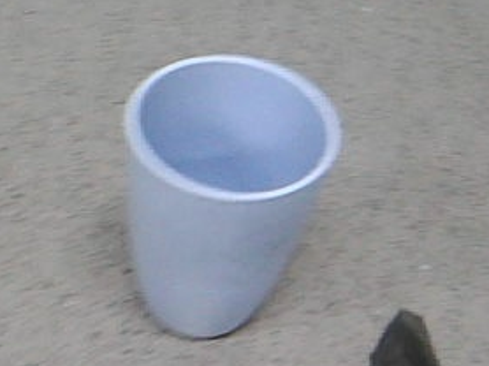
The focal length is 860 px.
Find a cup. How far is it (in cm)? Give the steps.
Position in the image: (234, 138)
Endpoints: (230, 54), (239, 324)
Size in the image = √((239 − 230)² + (324 − 54)²) = 270 px
True size ≈ 11.4 cm
Depth = focal length × true size ÷ size in the image = 860 × 11.4 ÷ 270 = 36.3 cm
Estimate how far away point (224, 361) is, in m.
0.376
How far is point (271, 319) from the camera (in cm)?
39.3
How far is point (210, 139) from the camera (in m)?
0.368
